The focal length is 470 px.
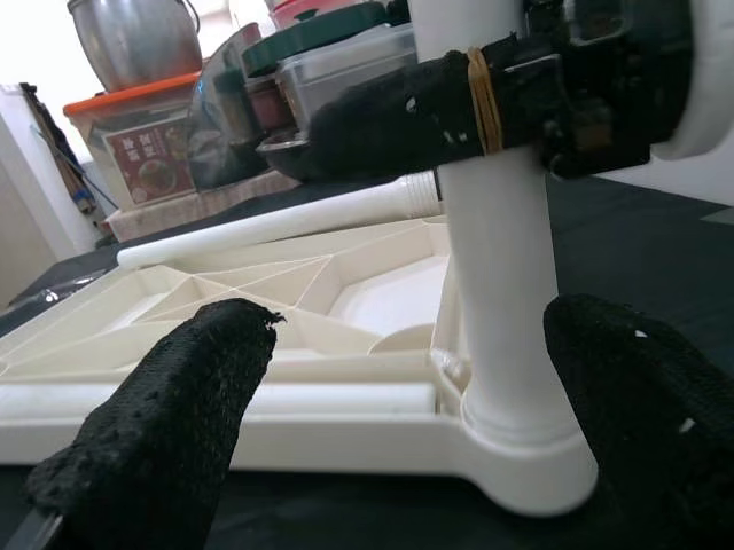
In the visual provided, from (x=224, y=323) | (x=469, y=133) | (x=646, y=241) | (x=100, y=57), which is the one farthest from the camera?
(x=100, y=57)

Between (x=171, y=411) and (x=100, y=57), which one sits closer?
(x=171, y=411)

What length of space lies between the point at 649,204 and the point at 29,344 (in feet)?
1.850

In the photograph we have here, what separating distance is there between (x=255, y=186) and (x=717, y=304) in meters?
1.001

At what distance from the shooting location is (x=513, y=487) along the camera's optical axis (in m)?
0.187

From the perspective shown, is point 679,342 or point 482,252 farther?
point 482,252

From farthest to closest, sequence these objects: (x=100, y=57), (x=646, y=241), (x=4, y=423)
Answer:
(x=100, y=57), (x=646, y=241), (x=4, y=423)

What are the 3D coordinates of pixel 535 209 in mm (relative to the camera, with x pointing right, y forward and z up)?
(54, 153, 22)

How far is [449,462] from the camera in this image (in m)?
0.207

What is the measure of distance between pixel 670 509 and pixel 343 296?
33.7 centimetres

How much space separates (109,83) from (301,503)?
116.1 centimetres

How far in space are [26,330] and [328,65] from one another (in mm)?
640

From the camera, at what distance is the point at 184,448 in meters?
0.065

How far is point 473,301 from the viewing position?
173 millimetres

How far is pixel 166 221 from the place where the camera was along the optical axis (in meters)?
1.111

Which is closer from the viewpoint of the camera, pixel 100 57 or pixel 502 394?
pixel 502 394

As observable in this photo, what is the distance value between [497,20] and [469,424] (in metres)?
0.149

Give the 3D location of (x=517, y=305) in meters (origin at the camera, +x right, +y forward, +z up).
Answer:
(0.052, 0.165, -0.011)

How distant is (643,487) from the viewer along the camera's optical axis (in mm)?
70

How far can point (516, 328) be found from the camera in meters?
0.166

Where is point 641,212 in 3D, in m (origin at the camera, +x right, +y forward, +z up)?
(0.259, 0.445, 0.060)

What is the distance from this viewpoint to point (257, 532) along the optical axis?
0.731 ft

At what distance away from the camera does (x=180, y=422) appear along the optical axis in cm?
6.5
